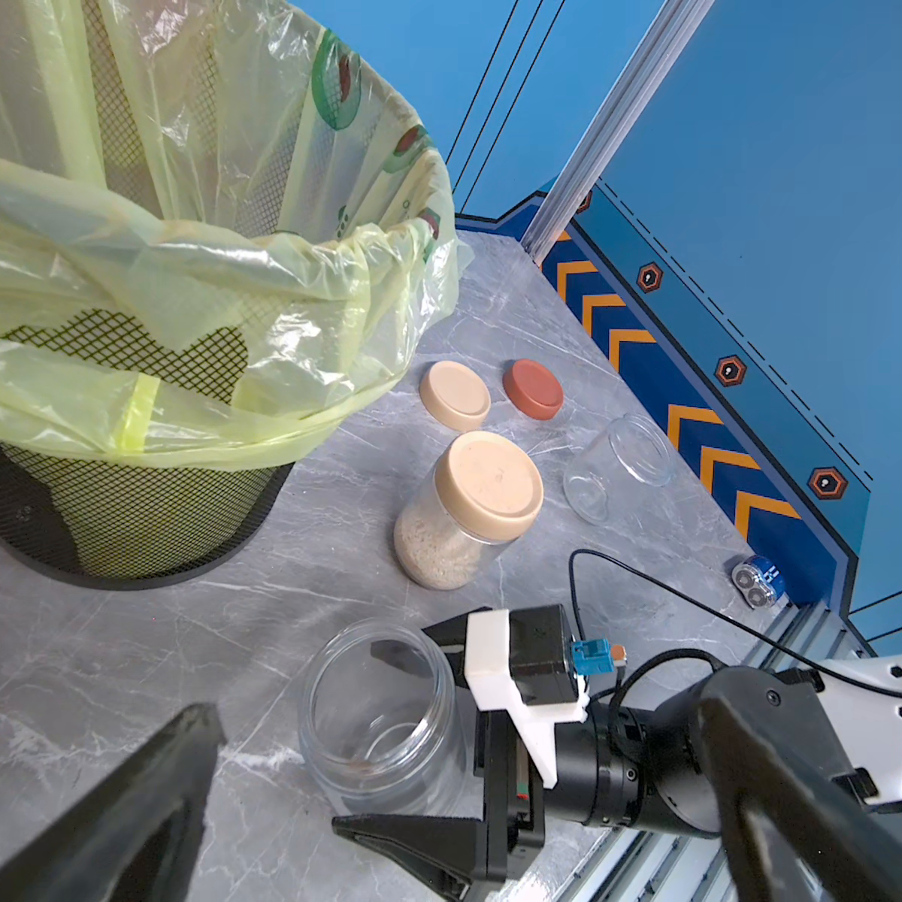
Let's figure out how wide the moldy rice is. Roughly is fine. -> 7cm
